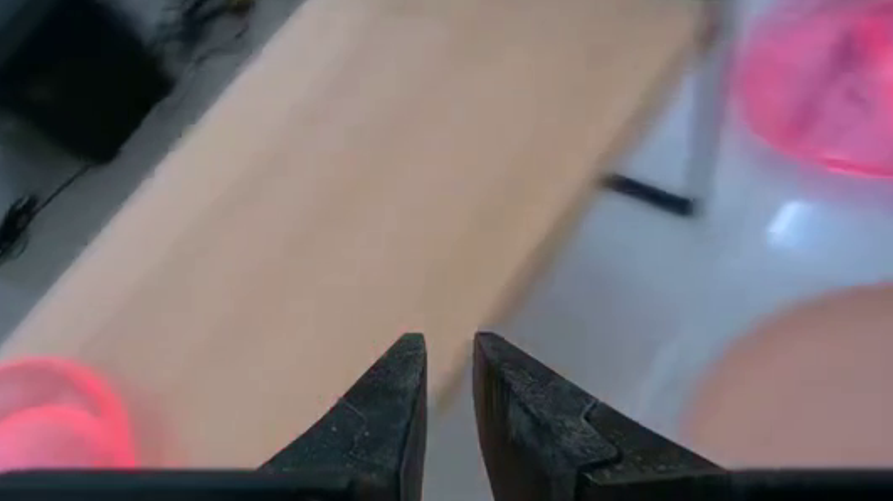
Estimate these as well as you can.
> Which gripper-frame move puts the fingers right at the translucent pink plate at (x=36, y=416)?
To get to the translucent pink plate at (x=36, y=416): 16.1 cm left, 7.7 cm down and 9.2 cm forward.
